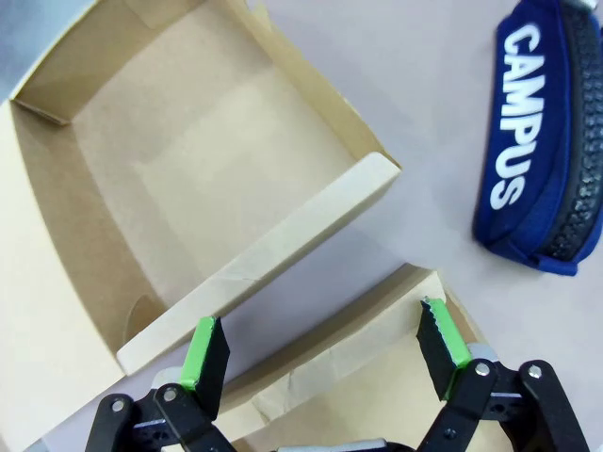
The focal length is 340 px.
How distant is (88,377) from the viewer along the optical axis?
6.44 inches

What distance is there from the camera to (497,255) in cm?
23.0

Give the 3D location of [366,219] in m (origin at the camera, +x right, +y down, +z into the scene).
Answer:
(0.046, -0.008, 0.243)

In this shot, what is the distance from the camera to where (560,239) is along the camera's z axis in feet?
0.527

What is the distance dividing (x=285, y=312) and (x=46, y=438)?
343mm

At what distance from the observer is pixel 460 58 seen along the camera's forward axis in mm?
240

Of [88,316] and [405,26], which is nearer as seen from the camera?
[88,316]

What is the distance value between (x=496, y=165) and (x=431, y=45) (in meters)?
0.114

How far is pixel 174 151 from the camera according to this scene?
10.21 inches

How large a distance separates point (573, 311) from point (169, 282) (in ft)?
1.105

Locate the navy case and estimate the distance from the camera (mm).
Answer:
(528, 169), 194 mm

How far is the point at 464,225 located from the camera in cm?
23.4

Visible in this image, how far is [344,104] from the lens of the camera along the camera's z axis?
0.166 metres

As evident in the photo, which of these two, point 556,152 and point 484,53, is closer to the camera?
point 556,152

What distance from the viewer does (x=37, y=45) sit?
11.54 inches

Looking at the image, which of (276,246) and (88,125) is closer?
(276,246)

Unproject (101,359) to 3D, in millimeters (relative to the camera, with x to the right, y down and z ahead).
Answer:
(-115, 74, 164)

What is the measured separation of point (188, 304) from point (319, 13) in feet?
0.830
